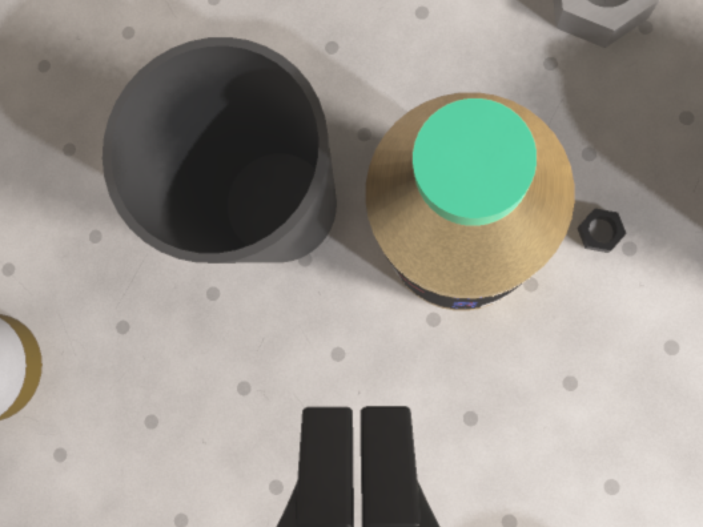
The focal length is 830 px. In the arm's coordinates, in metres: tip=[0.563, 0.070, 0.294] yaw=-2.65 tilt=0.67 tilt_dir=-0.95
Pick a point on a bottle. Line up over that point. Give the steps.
Bottle: pixel (469, 190)
Going straight down, the gripper lands at: (411, 376)
Gap right in the picture ~ 0.021 m
Gap up in the picture ~ 0.049 m
Picture right, in the arm's axes = (cos(yaw), sin(yaw)) = (cos(-2.65), sin(-2.65)) = (-0.882, -0.472)
Picture up, in the arm's axes = (-sin(yaw), cos(yaw)) = (0.472, -0.882)
Move = gap right * picture right + gap up * picture up = 0.021 * (-0.882, -0.472) + 0.049 * (0.472, -0.882) = (0.005, -0.053) m
New position = tip + move = (0.563, 0.070) + (0.005, -0.053) = (0.568, 0.017) m
Length of the move = sqrt(0.005**2 + (-0.053)**2) = 0.053 m
Lined up already (within 0.02 m)? 0.053 >= 0.02, so no
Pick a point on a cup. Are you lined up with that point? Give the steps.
Cup: pixel (221, 156)
Going straight down, the gripper lands at: (411, 376)
Gap right in the picture ~ -0.074 m
Gap up in the picture ~ 0.090 m
Picture right, in the arm's axes = (cos(yaw), sin(yaw)) = (cos(-2.65), sin(-2.65)) = (-0.882, -0.472)
Picture up, in the arm's axes = (-sin(yaw), cos(yaw)) = (0.472, -0.882)
Move = gap right * picture right + gap up * picture up = -0.074 * (-0.882, -0.472) + 0.090 * (0.472, -0.882) = (0.108, -0.044) m
New position = tip + move = (0.563, 0.070) + (0.108, -0.044) = (0.671, 0.026) m
Length of the move = sqrt(0.108**2 + (-0.044)**2) = 0.117 m
Lined up (within 0.02 m)? 0.117 >= 0.02, so no
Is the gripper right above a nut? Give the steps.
Nut: pixel (614, 224)
Going straight down, the gripper lands at: (411, 376)
Gap right in the picture ~ 0.084 m
Gap up in the picture ~ 0.061 m
Picture right, in the arm's axes = (cos(yaw), sin(yaw)) = (cos(-2.65), sin(-2.65)) = (-0.882, -0.472)
Picture up, in the arm's axes = (-sin(yaw), cos(yaw)) = (0.472, -0.882)
Move = gap right * picture right + gap up * picture up = 0.084 * (-0.882, -0.472) + 0.061 * (0.472, -0.882) = (-0.045, -0.093) m
New position = tip + move = (0.563, 0.070) + (-0.045, -0.093) = (0.518, -0.023) m
Length of the move = sqrt((-0.045)**2 + (-0.093)**2) = 0.103 m
Lined up (within 0.02 m)? 0.103 >= 0.02, so no
